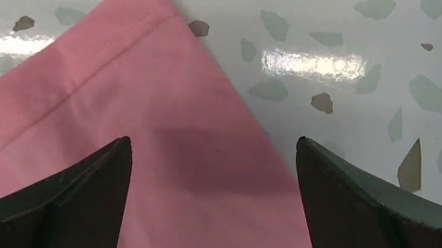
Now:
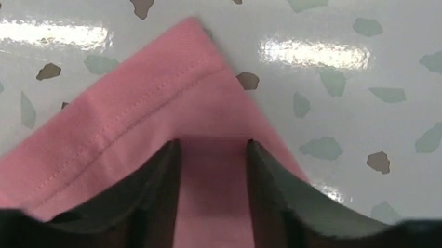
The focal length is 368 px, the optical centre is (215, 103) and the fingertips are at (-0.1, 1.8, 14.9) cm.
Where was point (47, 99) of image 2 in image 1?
[23, 48]
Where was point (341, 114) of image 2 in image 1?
[285, 58]
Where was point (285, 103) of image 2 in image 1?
[233, 48]
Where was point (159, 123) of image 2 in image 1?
[121, 68]
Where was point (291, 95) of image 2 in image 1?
[239, 40]
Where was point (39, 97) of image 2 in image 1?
[15, 47]
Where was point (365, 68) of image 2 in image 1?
[305, 14]
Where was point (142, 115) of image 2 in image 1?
[106, 61]
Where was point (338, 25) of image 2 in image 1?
out of view
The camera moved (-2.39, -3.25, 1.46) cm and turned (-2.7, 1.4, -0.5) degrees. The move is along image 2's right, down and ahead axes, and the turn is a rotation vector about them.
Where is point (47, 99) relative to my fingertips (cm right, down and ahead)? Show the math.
Same point in image 1: (23, 48)
Lens distortion: small
Without the rotation = (23, 48) rotated by (2.7, -1.4, 0.5) degrees = (10, 28)
Shift in y = 28 - 99 = -71 px
Pixels from centre = 28 - 103 = -75 px
Depth = (focal length * move down - pixels from centre * move ahead) / shift = (368 * (-3.25) - (-75) * 1.46) / (-71) = (-1196 - (-109.5)) / (-71) = -1086.5 / (-71) = 15.3 cm
Right of the camera = (x - centre x) * depth / focal length = (47 - 215) * 15.3 / 368 = -7.0 cm
Down from the camera = (y - centre y) * depth / focal length = (99 - 103) * 15.3 / 368 = -0.2 cm
From the fingertips = (right, down, depth) - fingertips = (-7.0, -0.2, 15.3) - (-0.1, 1.8, 14.9) = (-6.9, -2.0, 0.4) cm
Between the fingers? no
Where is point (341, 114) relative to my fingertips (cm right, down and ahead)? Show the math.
Same point in image 1: (285, 58)
Lens distortion: small
Without the rotation = (285, 58) rotated by (2.7, -1.4, 0.5) degrees = (277, 41)
Shift in y = 41 - 114 = -73 px
Pixels from centre = 41 - 103 = -62 px
Depth = (focal length * move down - pixels from centre * move ahead) / shift = (368 * (-3.25) - (-62) * 1.46) / (-73) = (-1196 - (-90.52)) / (-73) = -1105.48 / (-73) = 15.1 cm
Right of the camera = (x - centre x) * depth / focal length = (341 - 215) * 15.1 / 368 = 5.2 cm
Down from the camera = (y - centre y) * depth / focal length = (114 - 103) * 15.1 / 368 = 0.5 cm
From the fingertips = (right, down, depth) - fingertips = (5.2, 0.5, 15.1) - (-0.1, 1.8, 14.9) = (5.3, -1.3, 0.2) cm
Between the fingers? no
